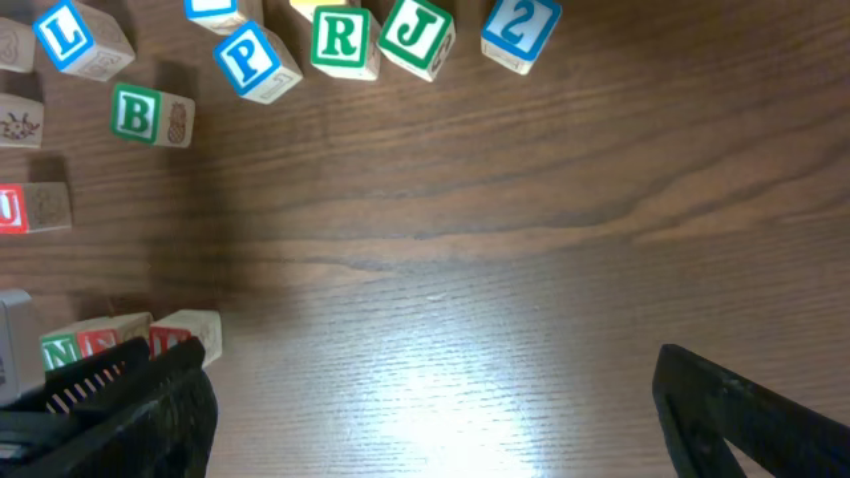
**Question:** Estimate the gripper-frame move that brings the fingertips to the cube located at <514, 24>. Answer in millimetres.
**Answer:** Right: 44 mm, then up: 78 mm, then forward: 161 mm

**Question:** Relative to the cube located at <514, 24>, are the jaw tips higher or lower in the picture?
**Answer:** Lower

